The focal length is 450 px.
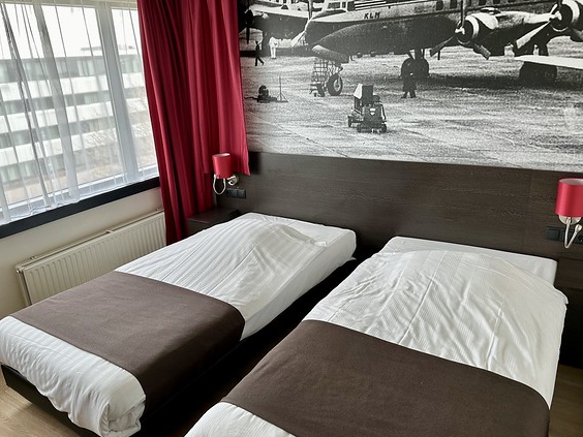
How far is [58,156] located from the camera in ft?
10.0

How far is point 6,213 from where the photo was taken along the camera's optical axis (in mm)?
2809

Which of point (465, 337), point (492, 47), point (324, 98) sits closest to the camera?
point (465, 337)

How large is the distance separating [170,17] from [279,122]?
1189mm

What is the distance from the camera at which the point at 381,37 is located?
284cm

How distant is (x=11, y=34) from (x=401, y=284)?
269cm

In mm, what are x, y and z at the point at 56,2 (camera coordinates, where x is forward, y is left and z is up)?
(2903, 1524, 1400)

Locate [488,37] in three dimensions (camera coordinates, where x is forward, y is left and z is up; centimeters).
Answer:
(254, -109, 100)

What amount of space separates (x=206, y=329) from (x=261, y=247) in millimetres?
747

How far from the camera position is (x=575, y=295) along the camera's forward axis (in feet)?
7.71

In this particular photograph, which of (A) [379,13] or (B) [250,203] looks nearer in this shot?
(A) [379,13]

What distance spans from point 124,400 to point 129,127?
2307 mm

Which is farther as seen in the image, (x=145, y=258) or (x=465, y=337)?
(x=145, y=258)

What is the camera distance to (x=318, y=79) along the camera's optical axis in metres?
3.11

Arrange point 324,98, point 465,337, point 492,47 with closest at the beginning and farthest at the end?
1. point 465,337
2. point 492,47
3. point 324,98

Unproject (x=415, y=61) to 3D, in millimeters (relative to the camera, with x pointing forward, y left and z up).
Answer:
(2765, -745, 949)

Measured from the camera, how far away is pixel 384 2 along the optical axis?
2.78 meters

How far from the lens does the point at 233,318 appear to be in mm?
2301

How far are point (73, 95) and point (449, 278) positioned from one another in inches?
105

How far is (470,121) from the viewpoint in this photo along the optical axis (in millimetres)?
2698

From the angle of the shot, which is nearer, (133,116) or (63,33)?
(63,33)

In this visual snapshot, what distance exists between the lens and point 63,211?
311 cm

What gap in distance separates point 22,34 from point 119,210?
1352 mm
